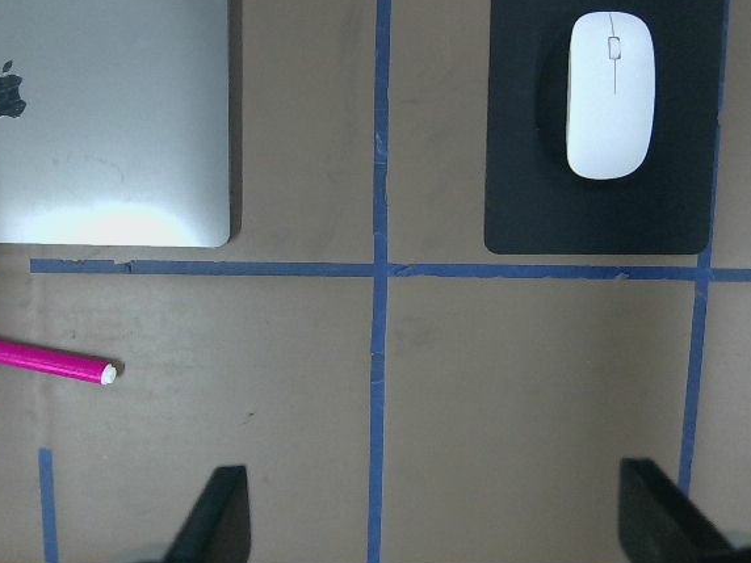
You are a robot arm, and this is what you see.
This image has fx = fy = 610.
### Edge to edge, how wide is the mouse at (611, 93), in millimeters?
58 mm

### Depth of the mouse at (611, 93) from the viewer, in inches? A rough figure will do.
16 in

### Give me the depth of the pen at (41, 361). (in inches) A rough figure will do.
17 in

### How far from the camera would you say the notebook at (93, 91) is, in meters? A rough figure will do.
0.41 m

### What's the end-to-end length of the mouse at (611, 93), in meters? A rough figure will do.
0.11 m

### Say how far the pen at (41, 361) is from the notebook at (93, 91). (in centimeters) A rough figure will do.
19 cm

